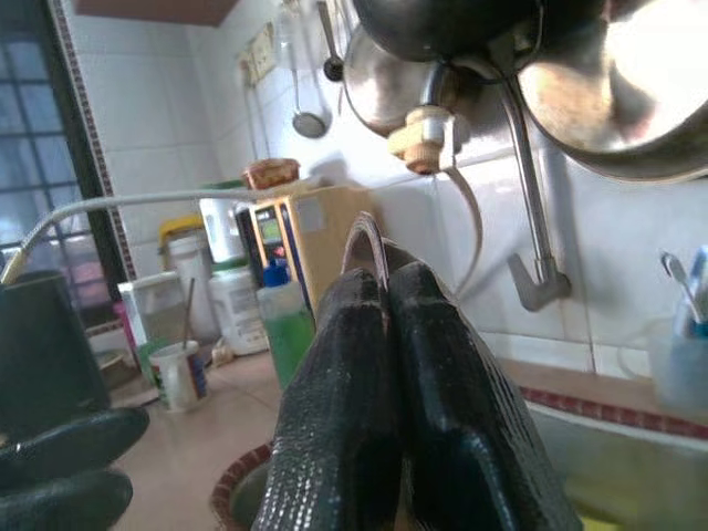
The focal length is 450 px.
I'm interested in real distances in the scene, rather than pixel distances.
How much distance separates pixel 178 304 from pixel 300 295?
41.7cm

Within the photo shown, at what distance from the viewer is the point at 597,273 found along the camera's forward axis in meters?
0.488

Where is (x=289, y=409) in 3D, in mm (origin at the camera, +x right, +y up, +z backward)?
(-9, -21, -61)

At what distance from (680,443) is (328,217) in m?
0.479

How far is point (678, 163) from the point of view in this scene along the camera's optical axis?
1.199 feet

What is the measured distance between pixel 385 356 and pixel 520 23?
16.32 inches

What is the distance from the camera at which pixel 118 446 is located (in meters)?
0.220

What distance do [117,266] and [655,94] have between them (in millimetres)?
1122

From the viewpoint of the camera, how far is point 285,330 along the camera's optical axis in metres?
0.573

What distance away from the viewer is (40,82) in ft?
3.408

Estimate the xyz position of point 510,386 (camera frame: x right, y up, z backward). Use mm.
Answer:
(22, -18, -63)

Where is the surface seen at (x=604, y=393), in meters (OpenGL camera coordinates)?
(0.270, -0.144, -0.476)

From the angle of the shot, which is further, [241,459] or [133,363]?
[133,363]

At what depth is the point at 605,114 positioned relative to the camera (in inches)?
15.16

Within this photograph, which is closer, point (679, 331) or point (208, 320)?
point (679, 331)

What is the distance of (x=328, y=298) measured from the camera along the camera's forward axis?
8.5 centimetres

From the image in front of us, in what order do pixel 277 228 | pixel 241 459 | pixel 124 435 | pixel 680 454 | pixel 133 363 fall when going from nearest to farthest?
1. pixel 124 435
2. pixel 680 454
3. pixel 241 459
4. pixel 277 228
5. pixel 133 363

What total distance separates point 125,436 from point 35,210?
1057 millimetres

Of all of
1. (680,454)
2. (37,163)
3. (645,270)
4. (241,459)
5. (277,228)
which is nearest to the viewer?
(680,454)

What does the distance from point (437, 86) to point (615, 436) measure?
0.369 m

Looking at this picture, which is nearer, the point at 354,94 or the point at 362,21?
the point at 362,21

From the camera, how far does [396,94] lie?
1.667 feet

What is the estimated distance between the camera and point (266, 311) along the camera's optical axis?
58.1cm
